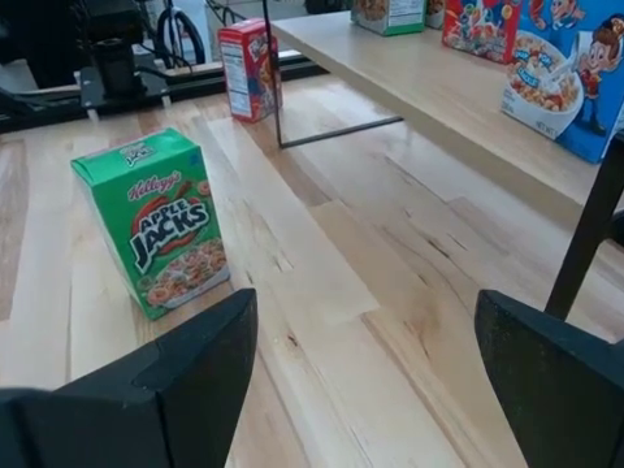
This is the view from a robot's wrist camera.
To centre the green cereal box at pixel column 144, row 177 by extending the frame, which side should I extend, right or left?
Left.
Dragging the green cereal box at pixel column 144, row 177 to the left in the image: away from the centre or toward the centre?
Away from the centre.
